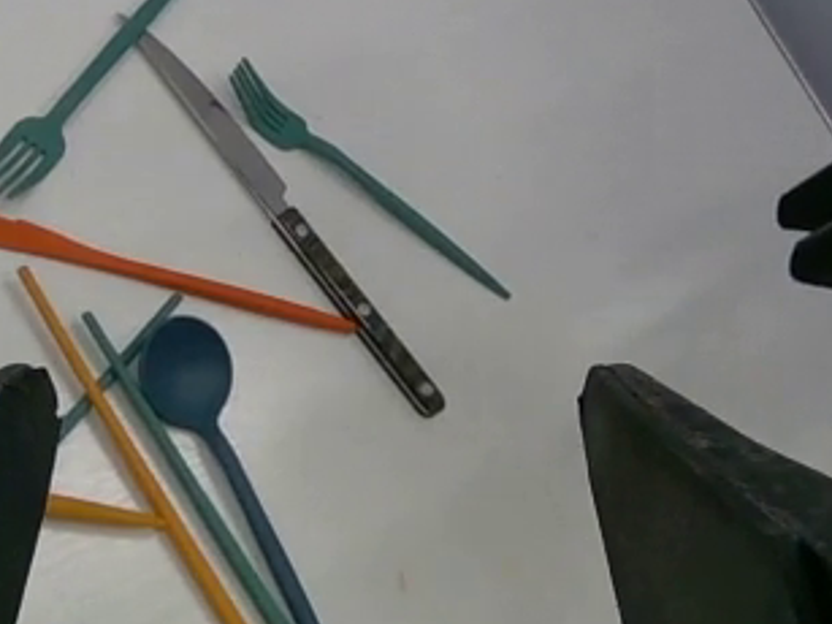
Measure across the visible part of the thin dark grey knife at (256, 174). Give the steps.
Actual span ≈ 22.0 cm
Edges: (149, 32), (436, 413)
Span in the image = √((436 − 149)² + (413 − 32)²) = 477 px
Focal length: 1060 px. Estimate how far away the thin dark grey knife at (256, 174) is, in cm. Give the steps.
Distance = focal length × actual span / span in the image = 1060 × 22.0 / 477 = 48.9 cm
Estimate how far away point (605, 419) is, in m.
0.139
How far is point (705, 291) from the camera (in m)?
0.618
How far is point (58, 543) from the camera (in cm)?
37.9
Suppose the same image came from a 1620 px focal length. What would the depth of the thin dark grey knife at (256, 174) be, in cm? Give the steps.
Distance = focal length × actual span / span in the image = 1620 × 22.0 / 477 = 74.7 cm
